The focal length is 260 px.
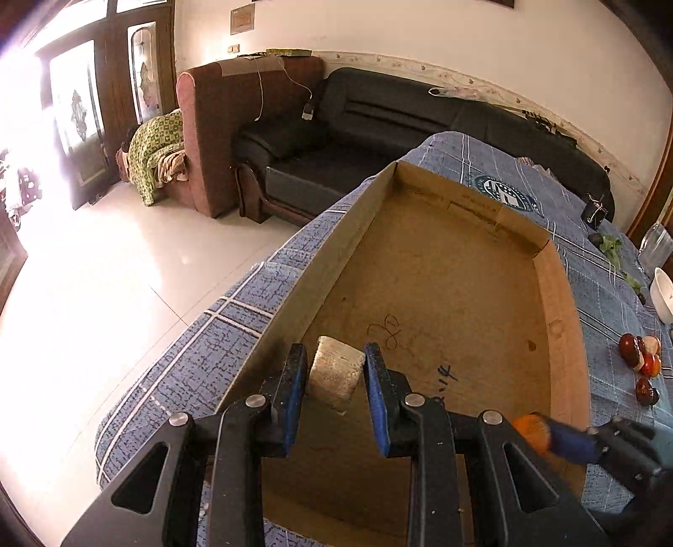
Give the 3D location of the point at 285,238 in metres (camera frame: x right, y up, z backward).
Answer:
(-0.268, 0.238, -1.354)

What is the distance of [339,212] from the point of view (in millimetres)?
243

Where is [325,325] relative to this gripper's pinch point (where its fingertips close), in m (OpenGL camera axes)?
(-0.006, 0.010, -0.025)

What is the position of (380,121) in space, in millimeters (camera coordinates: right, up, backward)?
(245, 872, -1188)

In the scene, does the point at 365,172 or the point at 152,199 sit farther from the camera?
the point at 152,199

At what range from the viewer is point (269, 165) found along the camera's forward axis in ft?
3.62

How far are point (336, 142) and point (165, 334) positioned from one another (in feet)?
4.35

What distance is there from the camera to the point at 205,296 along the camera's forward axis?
3.545 ft

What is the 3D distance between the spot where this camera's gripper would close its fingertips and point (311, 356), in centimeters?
1.8

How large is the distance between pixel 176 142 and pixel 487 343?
1.92 meters

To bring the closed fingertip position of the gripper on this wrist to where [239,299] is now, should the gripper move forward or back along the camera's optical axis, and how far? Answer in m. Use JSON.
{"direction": "forward", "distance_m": 0.038}

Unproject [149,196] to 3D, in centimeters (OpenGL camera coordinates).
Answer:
(-137.2, 63.9, -146.8)

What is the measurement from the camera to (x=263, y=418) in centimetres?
7.3

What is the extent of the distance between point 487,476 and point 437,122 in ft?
4.66

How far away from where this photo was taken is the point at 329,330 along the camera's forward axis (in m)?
0.15

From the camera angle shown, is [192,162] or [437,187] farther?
[192,162]

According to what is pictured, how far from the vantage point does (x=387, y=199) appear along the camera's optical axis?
24.9cm

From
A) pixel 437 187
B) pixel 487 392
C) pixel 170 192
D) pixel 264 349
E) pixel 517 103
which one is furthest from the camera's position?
pixel 170 192

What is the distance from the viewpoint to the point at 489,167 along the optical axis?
0.43 m

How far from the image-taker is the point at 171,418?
0.212ft

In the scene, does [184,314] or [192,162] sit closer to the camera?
[184,314]

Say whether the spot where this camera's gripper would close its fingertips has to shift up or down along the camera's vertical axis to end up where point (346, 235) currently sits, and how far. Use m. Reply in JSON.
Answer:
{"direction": "up", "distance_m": 0.068}

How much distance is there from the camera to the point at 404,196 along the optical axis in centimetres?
26.2

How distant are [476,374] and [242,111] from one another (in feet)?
4.68

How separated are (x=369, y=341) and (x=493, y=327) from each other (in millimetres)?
100

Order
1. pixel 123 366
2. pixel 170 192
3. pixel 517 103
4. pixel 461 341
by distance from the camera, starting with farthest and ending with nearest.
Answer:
pixel 170 192, pixel 517 103, pixel 123 366, pixel 461 341

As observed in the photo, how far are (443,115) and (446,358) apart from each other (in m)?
1.35
